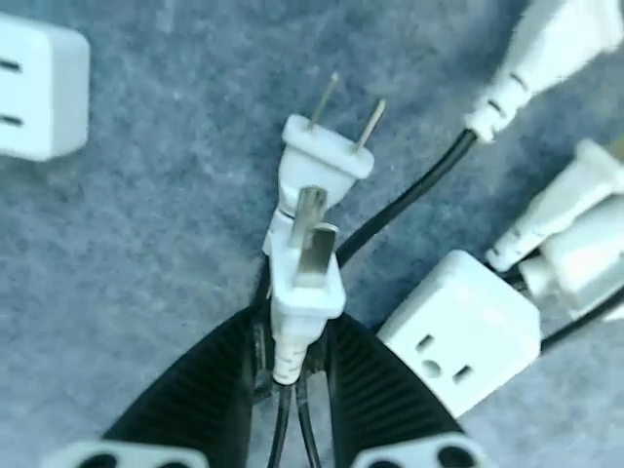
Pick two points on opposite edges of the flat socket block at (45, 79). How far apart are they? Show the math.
Physical size ≈ 3.0 cm
Opposite edges: (45, 23), (45, 160)
Size in the image = 160 − 23 = 137 px
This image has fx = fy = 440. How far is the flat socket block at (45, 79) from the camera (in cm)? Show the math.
Distance = focal length × physical size / size in the image = 440 × 3.0 / 137 = 9.6 cm
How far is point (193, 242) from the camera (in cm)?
13.0
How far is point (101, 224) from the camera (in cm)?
12.8
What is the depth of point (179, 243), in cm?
13.1
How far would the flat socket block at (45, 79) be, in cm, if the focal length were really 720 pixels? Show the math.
Distance = focal length × physical size / size in the image = 720 × 3.0 / 137 = 15.8 cm
